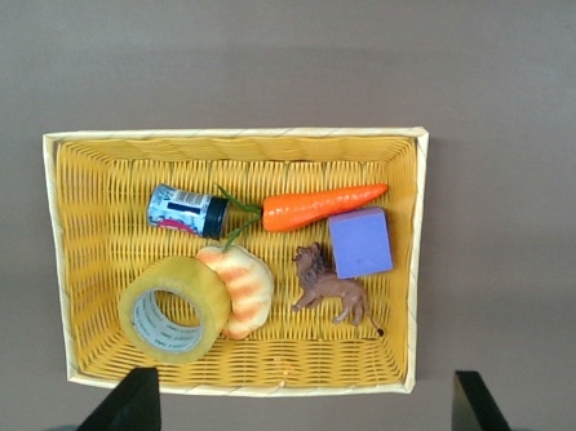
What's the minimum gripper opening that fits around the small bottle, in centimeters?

A grasp on the small bottle requires a jaw opening of about 4.2 cm.

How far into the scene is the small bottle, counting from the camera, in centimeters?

The distance from the camera to the small bottle is 53.2 cm.

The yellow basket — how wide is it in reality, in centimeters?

The width of the yellow basket is 38.3 cm.

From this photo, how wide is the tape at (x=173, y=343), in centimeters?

The span of the tape at (x=173, y=343) from edge to edge is 11.9 cm.

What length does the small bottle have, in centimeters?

At its longest, the small bottle measures roughly 8.2 cm.

